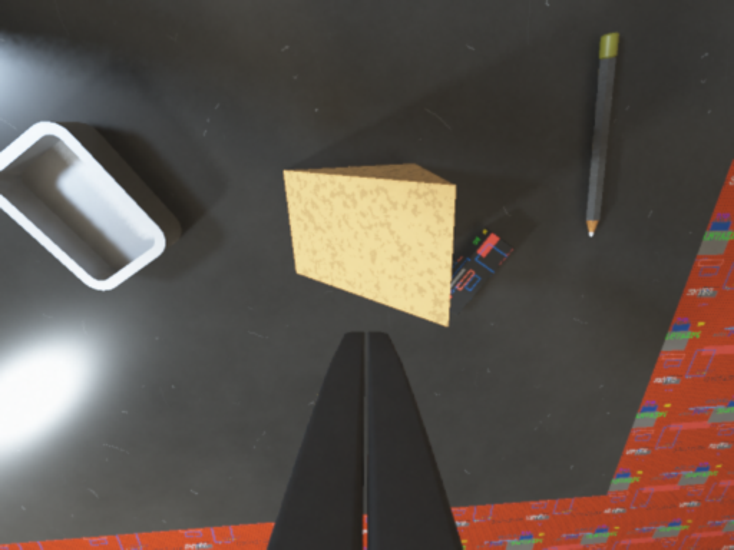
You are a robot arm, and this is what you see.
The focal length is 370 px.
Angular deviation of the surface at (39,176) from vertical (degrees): 90
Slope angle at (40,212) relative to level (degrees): 89
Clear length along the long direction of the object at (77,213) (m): 0.08
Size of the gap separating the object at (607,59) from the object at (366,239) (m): 0.12
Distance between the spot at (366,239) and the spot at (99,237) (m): 0.18
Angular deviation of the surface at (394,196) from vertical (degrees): 44
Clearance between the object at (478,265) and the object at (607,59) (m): 0.06
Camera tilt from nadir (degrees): 23
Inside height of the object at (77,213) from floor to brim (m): 0.02
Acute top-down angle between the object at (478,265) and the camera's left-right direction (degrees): 55
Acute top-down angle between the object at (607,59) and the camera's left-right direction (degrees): 81
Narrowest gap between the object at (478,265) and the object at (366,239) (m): 0.03
